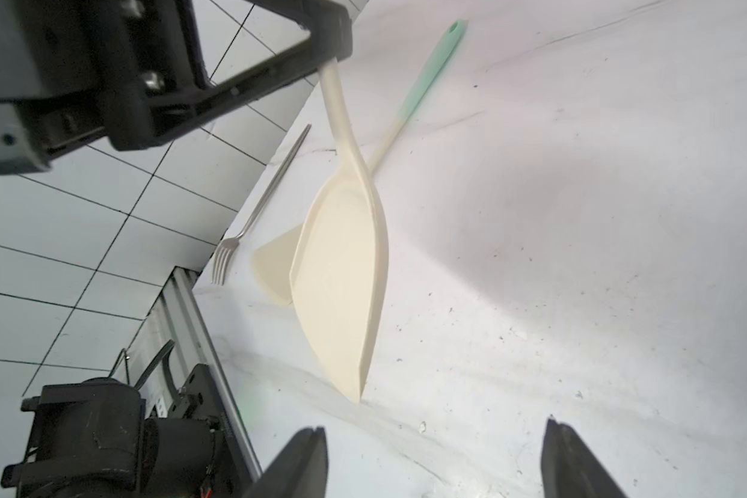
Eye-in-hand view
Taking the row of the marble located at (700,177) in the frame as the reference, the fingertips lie below it.
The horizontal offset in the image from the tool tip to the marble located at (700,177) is 157 mm to the right.
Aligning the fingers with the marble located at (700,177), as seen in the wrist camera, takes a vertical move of 3 mm up.
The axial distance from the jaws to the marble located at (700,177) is 160 mm.
